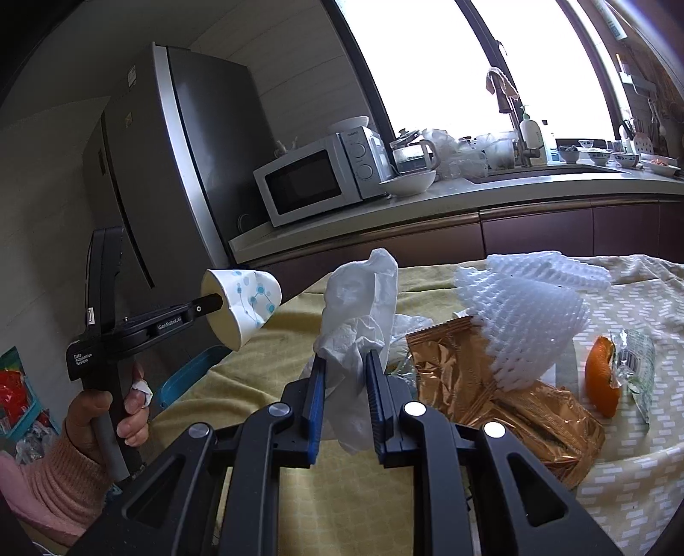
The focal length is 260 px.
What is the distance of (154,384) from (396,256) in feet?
5.13

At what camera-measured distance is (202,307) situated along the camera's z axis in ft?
0.75

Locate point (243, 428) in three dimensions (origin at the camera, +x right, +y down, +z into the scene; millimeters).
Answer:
(-29, 38, 65)

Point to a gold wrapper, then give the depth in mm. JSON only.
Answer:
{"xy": [483, 385], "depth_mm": 142}

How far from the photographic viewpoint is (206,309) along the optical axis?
9.15 inches

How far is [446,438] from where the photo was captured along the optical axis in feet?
0.20

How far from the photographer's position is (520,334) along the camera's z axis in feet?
0.45

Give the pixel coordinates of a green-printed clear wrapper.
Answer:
[638,367]

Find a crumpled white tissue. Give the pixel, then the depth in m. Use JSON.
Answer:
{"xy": [359, 308], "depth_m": 0.130}

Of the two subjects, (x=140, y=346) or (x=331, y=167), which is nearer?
(x=140, y=346)

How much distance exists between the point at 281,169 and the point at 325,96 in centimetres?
51.5

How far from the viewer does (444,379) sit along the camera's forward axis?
165 mm

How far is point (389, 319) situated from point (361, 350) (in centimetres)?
2.4

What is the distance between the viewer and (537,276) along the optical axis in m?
0.14

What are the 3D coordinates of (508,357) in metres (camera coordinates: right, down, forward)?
(0.100, 0.037, 0.135)

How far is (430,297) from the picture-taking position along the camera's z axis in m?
0.34

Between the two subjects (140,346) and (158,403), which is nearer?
(140,346)

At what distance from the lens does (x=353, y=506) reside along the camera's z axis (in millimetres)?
135

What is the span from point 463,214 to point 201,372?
0.72m

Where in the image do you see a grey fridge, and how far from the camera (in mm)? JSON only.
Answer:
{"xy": [170, 150], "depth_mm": 611}

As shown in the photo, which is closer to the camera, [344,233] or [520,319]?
[520,319]

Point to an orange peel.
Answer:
(601, 377)
